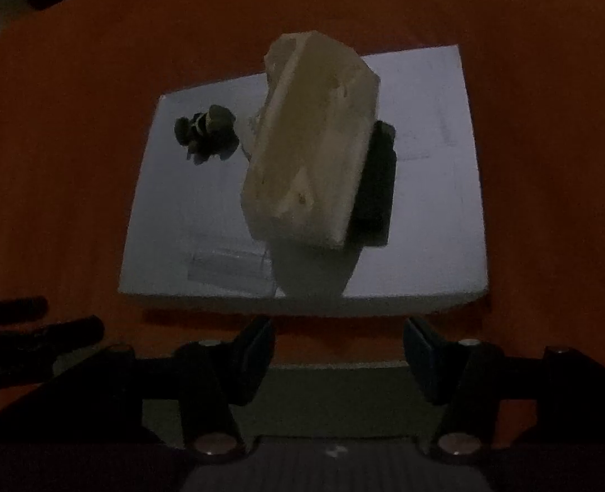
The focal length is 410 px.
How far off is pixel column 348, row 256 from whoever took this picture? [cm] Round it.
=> 35 cm
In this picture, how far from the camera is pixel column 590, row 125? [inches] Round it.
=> 13 in
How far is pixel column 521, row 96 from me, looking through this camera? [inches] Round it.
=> 14 in
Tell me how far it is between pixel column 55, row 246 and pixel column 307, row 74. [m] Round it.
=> 0.46 m
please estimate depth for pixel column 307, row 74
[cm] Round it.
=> 30 cm
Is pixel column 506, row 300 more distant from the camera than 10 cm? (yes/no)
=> Yes
